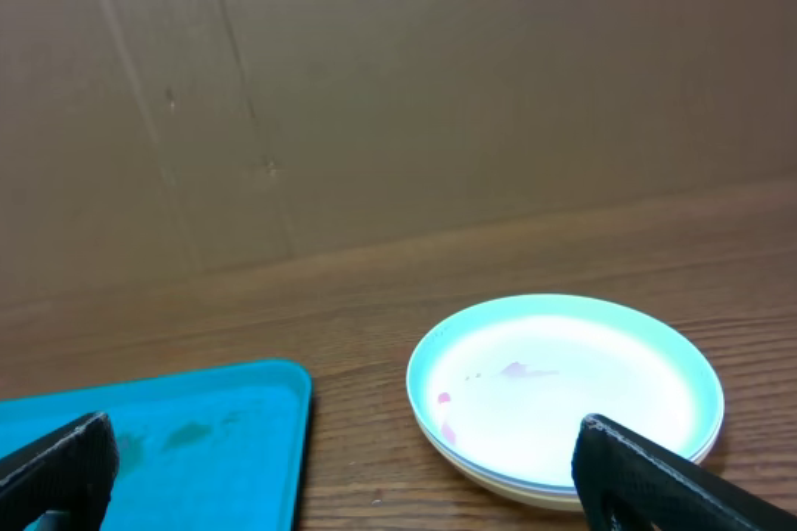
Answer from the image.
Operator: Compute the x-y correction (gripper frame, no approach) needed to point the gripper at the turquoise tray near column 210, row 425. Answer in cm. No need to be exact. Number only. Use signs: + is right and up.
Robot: (-11, -20)
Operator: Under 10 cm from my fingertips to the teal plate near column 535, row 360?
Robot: No
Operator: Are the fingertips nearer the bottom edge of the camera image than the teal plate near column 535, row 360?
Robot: Yes
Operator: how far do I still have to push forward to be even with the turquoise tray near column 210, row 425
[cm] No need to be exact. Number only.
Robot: 22
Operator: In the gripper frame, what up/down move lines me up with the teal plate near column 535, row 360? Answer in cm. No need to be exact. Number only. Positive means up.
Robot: -14
